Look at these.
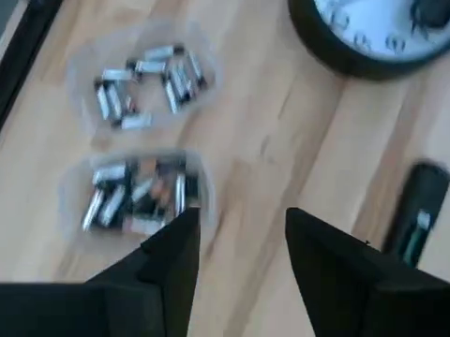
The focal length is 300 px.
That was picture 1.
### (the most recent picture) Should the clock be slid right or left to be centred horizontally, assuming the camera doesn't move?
left

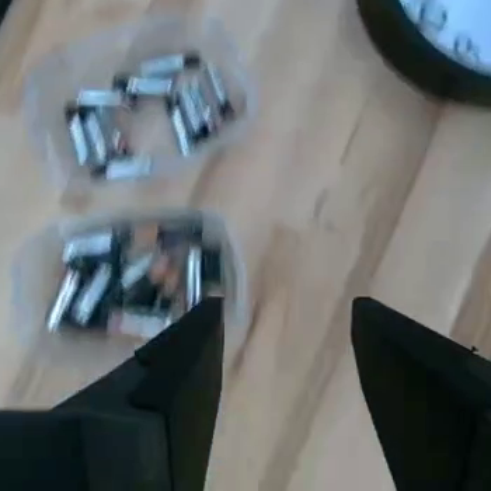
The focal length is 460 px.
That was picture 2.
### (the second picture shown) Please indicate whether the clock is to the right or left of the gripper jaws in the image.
right

